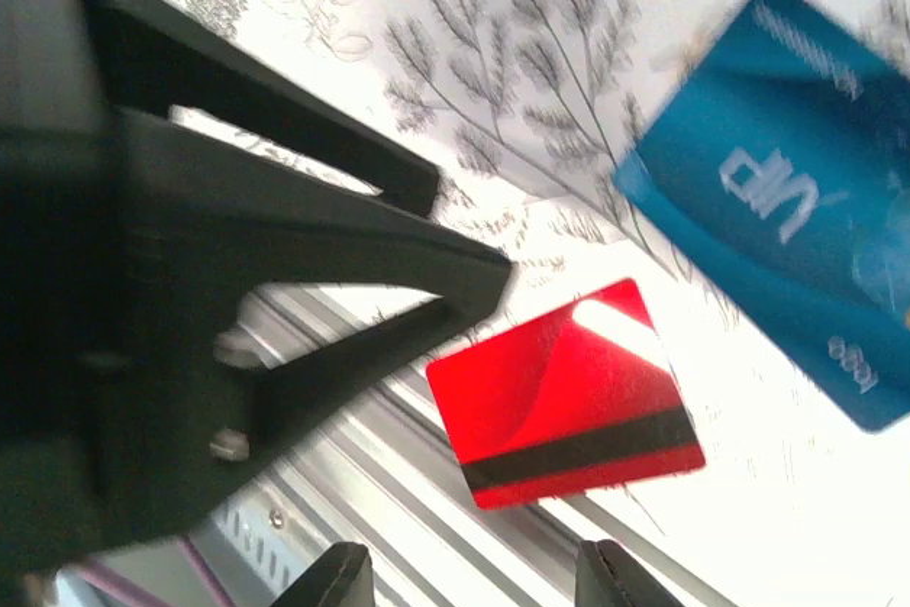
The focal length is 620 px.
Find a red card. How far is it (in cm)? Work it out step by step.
Location: (555, 397)
Endpoints: (529, 322), (591, 488)
Size in the image = √((591 - 529)² + (488 - 322)²) = 177 px
Physical size ≈ 5.2 cm
Depth = focal length × physical size / size in the image = 620 × 5.2 / 177 = 18.2 cm
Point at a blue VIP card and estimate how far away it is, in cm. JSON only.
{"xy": [880, 235], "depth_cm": 12.4}
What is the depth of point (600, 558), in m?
0.085
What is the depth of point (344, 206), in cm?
9.4
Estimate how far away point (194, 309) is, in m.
0.081
